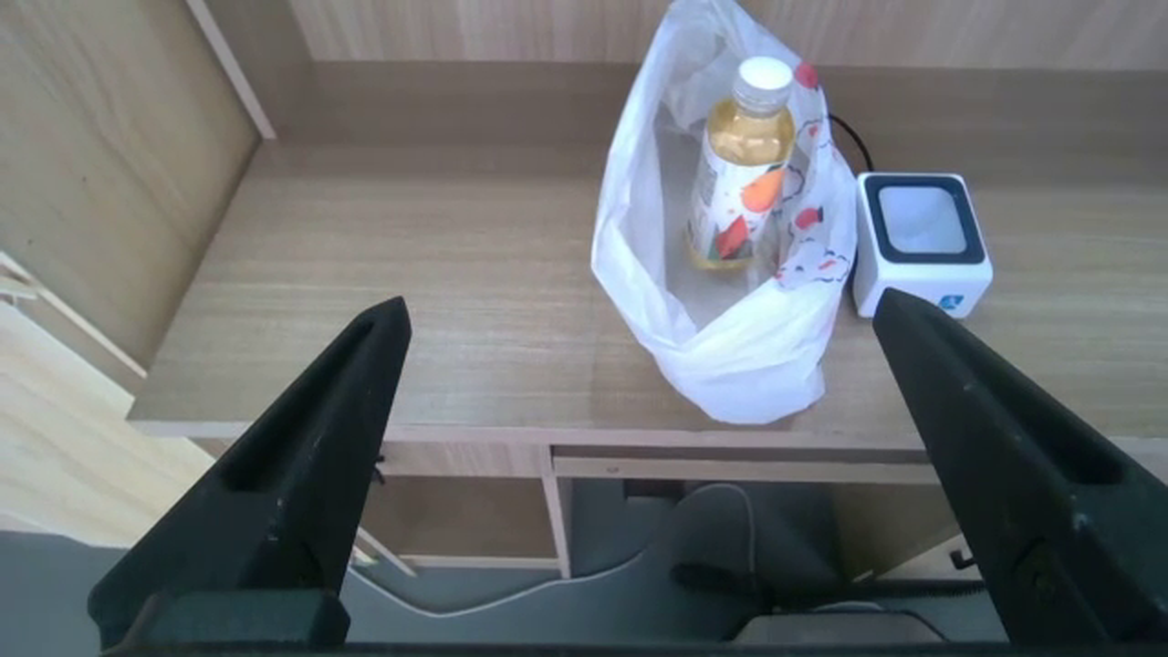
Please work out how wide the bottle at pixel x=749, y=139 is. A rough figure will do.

Close to 0.06 m.

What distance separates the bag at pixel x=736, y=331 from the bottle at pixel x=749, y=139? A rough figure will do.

That's roughly 0.14 m.

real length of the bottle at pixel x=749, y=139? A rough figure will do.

Roughly 0.18 m.

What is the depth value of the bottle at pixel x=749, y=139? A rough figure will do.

That's 0.42 m.

